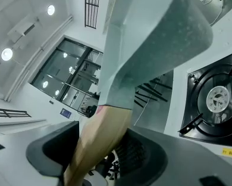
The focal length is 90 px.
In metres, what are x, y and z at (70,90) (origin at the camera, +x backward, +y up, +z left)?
(-3.840, 0.085, 2.068)

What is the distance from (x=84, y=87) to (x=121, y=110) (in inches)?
167.49

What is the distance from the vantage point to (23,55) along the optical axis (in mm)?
2555

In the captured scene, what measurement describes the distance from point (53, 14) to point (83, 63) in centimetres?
307.7

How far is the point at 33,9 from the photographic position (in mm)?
1771

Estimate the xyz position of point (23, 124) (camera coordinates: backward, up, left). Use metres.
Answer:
(-1.773, -1.062, 2.646)

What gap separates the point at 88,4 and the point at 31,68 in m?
4.271

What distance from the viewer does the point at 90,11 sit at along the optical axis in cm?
331.2

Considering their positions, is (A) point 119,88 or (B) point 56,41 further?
(B) point 56,41

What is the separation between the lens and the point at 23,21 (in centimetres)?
168.7

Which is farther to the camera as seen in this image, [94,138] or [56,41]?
[56,41]

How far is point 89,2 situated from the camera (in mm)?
2838

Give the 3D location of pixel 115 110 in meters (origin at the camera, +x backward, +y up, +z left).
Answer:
(-0.080, -0.015, 0.000)

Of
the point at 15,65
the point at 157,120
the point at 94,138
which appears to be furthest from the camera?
the point at 15,65

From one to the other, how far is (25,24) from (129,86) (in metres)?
4.786

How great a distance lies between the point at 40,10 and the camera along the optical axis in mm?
2058

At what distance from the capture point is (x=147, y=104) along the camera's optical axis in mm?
2376

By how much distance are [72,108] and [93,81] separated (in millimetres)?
1596

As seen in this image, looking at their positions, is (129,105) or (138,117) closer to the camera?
(129,105)

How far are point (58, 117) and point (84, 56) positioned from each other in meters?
3.233

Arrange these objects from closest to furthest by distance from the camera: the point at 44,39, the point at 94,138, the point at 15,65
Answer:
the point at 94,138 < the point at 15,65 < the point at 44,39

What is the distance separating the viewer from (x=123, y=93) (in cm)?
8.5

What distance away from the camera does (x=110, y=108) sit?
79 millimetres
